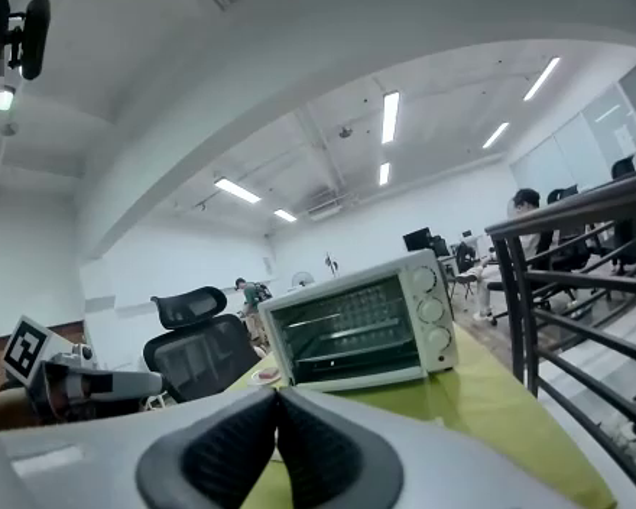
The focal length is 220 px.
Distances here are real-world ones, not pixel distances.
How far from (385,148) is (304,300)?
5.110m

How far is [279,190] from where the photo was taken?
5.010 metres

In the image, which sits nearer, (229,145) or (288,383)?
(288,383)

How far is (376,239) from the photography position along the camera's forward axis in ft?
19.178

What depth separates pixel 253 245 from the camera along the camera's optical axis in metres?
5.600

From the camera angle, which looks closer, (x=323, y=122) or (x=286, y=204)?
(x=323, y=122)

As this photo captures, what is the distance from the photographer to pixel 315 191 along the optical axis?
18.854 feet

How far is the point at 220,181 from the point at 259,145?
917 mm

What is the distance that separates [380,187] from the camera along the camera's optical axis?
19.110ft

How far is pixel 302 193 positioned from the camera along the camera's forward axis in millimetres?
5621

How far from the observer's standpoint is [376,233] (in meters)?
5.848

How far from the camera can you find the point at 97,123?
4.657 feet

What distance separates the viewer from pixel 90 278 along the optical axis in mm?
1702

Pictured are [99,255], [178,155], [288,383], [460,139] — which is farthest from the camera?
[460,139]

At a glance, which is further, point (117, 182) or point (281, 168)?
point (281, 168)

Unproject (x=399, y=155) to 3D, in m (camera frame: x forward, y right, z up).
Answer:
(5.120, 2.020, 2.405)

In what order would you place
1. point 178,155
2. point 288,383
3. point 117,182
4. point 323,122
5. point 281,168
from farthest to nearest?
point 281,168 > point 323,122 > point 117,182 > point 178,155 > point 288,383

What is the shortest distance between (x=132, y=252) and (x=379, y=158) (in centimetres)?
543.1

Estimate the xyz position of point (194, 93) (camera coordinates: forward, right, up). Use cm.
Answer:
(131.5, -88.0, 127.5)

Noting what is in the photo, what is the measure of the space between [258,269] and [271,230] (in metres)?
1.234

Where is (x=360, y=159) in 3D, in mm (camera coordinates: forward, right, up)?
(5001, 1029, 2207)

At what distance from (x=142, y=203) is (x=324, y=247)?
4.803 m

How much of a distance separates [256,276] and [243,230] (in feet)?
4.217
